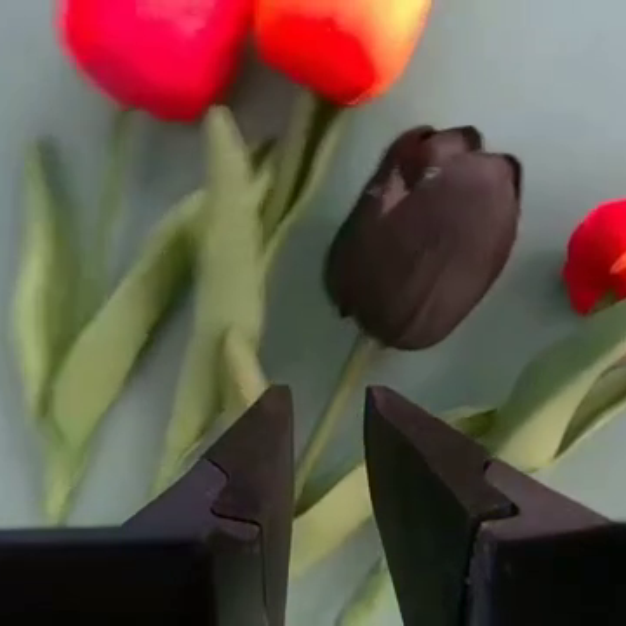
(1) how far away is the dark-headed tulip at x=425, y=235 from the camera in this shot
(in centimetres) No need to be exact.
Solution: Roughly 11 centimetres
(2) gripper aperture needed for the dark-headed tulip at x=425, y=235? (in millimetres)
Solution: Roughly 32 millimetres
